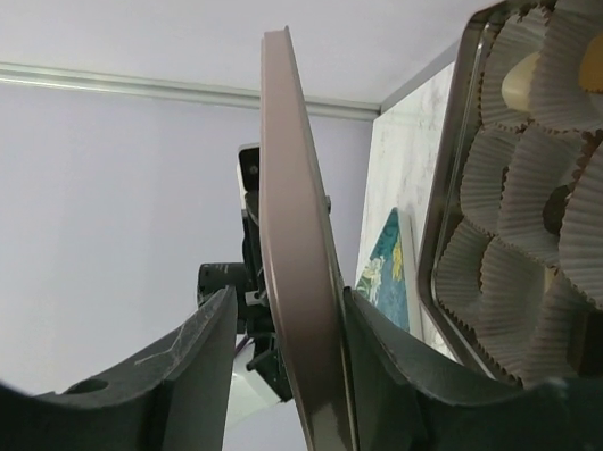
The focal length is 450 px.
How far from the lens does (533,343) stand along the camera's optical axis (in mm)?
200

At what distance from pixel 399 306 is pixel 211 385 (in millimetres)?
434

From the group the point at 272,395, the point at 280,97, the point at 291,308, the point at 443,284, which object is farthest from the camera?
the point at 272,395

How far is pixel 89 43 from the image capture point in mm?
643

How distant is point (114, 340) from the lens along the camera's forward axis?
33.64 inches

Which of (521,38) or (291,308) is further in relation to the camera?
(521,38)

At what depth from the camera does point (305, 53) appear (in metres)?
0.591

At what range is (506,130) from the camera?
0.253 m

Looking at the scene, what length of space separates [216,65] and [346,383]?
0.652 m

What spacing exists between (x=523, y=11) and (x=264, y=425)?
85.7 cm

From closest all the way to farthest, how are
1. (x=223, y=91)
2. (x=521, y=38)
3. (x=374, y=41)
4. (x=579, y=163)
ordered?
1. (x=579, y=163)
2. (x=521, y=38)
3. (x=374, y=41)
4. (x=223, y=91)

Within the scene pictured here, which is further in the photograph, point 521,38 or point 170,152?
point 170,152

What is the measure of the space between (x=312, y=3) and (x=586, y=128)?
1.060ft

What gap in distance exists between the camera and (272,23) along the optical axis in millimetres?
497

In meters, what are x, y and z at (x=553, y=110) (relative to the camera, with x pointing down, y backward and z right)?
(-0.054, -0.212, 0.119)

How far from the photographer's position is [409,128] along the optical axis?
0.566 metres

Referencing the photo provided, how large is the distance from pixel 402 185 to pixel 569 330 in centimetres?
39.9

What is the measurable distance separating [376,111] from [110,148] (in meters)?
0.502

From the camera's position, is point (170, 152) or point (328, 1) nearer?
point (328, 1)

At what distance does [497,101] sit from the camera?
0.270m

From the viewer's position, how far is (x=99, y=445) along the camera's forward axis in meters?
0.049

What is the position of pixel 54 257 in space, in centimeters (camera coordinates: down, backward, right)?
(6.1, -83.4, -47.3)

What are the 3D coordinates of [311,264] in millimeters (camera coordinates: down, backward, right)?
(11, -123, 3)
